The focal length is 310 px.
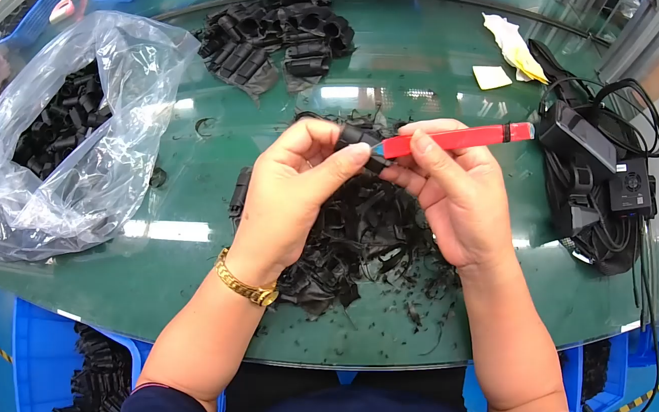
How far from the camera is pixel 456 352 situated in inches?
12.02

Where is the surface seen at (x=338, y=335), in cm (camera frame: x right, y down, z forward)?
(1.2, 14.3, 32.2)

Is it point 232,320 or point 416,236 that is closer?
point 232,320

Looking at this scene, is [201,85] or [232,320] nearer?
[232,320]

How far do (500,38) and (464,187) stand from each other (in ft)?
1.28

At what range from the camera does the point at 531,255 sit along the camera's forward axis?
0.33 metres

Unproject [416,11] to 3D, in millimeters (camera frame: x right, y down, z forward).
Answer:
(196, -426, 565)

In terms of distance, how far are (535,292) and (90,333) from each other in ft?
3.30

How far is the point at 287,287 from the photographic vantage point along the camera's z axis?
31.8 cm

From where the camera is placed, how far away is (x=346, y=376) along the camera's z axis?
1.681 feet

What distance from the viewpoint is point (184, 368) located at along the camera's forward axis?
0.794 ft

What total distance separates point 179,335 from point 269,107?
0.31 meters

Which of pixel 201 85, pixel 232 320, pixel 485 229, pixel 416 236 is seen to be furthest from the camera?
pixel 201 85

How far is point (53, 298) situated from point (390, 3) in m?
0.84

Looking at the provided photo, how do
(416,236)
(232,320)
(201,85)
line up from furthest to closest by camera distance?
(201,85) → (416,236) → (232,320)

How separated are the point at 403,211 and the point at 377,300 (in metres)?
0.10

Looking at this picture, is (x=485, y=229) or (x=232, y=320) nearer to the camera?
(x=485, y=229)

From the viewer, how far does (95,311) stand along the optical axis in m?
0.35

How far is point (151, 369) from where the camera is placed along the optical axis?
252 mm

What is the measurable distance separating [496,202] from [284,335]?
0.844 ft

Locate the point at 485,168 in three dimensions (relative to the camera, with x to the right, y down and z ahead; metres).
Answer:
(0.123, -0.030, 0.221)

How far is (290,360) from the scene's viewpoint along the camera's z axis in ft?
1.04

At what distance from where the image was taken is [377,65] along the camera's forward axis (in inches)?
31.91
